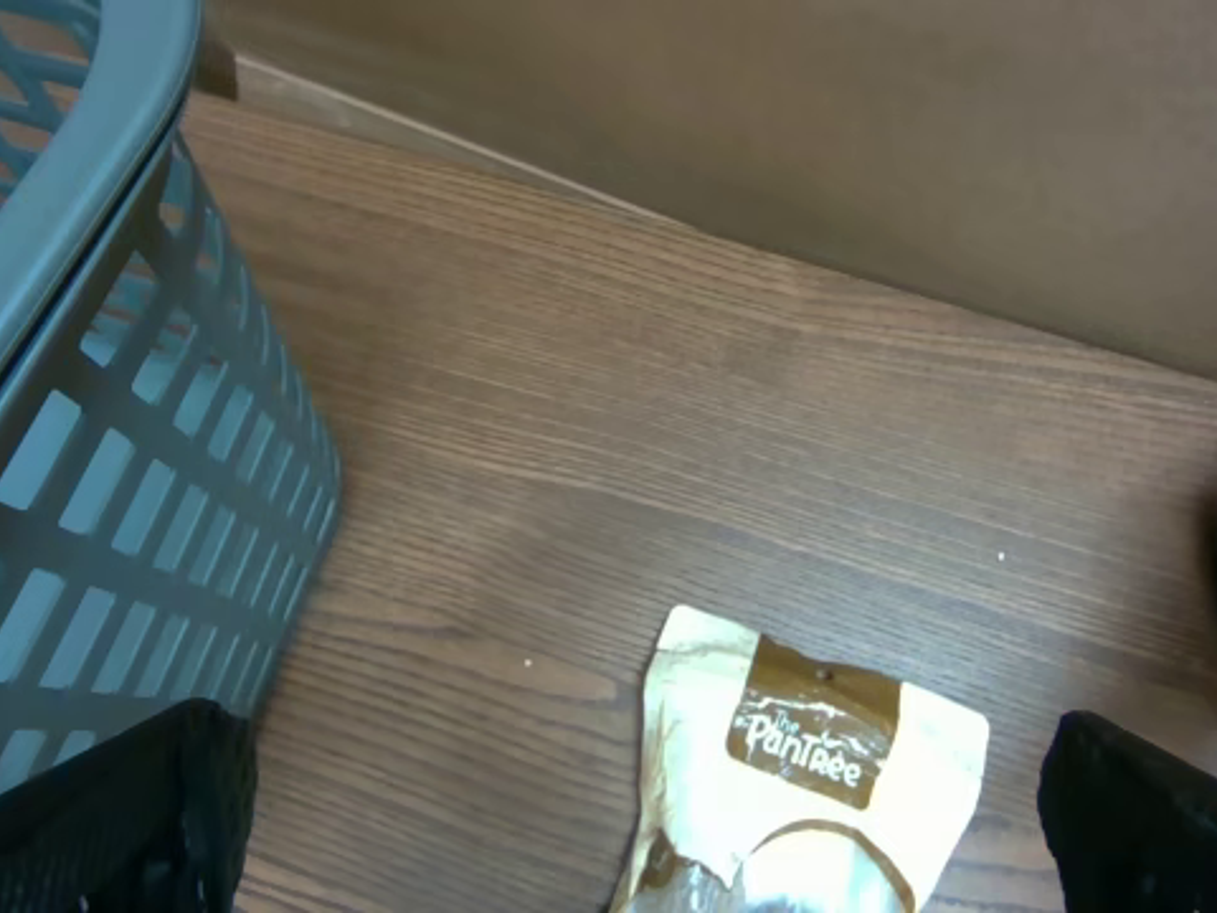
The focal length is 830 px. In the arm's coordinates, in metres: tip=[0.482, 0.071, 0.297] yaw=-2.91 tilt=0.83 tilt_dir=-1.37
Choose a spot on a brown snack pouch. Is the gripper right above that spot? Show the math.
Brown snack pouch: at (815, 762)
Where the gripper would land: (613, 776)
Error right in the image ≈ 0.087 m
Error up in the image ≈ 0.005 m
Image right, in the arm's axes = (cos(yaw), sin(yaw)) = (cos(-2.91), sin(-2.91)) = (-0.973, -0.230)
Image up, in the arm's axes = (-sin(yaw), cos(yaw)) = (0.230, -0.973)
Move = error right * image right + error up * image up = 0.087 * (-0.973, -0.230) + 0.005 * (0.230, -0.973) = (-0.084, -0.025) m
New position = tip + move = (0.482, 0.071) + (-0.084, -0.025) = (0.398, 0.046) m
Distance to move = sqrt((-0.084)^2 + (-0.025)^2) = 0.088 m
Lined up (within 0.02 m)? 0.088 >= 0.02, so no
